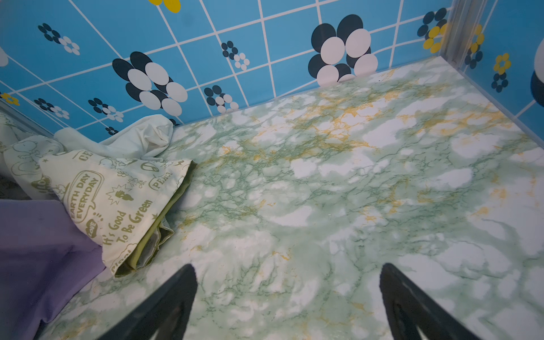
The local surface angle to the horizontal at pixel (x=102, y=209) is 36 deg.
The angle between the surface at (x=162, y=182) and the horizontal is 46 deg.
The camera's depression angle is 47 deg.
